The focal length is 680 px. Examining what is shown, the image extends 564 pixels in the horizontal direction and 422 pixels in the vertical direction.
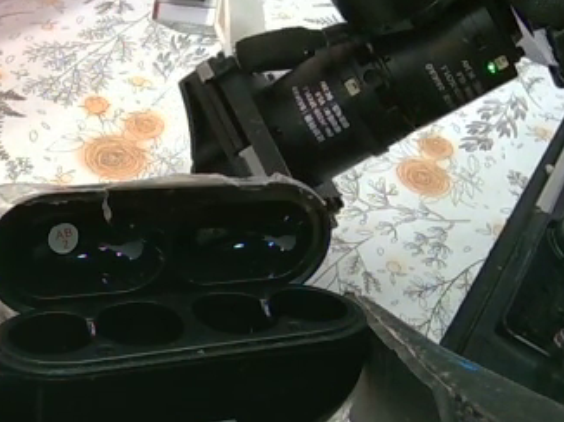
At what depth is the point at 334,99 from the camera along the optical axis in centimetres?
31.0

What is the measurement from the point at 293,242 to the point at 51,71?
415mm

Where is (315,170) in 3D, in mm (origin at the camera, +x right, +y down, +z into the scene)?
(15, -19, 326)

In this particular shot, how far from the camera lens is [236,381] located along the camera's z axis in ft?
0.354

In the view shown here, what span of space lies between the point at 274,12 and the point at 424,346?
549 mm

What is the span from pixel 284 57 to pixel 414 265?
6.94 inches

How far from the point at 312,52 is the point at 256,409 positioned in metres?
0.240

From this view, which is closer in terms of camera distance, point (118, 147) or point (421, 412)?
point (421, 412)

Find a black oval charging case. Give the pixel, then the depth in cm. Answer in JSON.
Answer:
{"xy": [177, 386], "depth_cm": 10.3}

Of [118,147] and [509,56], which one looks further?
[118,147]

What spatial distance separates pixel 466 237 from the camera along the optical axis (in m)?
0.471

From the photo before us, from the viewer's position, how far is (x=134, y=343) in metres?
0.109

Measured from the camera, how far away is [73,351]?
10.2 cm

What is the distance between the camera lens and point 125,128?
18.46 inches

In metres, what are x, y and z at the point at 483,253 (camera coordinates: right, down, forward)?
(0.131, 0.028, 0.464)

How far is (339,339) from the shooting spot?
116 mm

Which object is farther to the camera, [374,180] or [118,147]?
[374,180]

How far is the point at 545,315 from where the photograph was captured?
428 millimetres
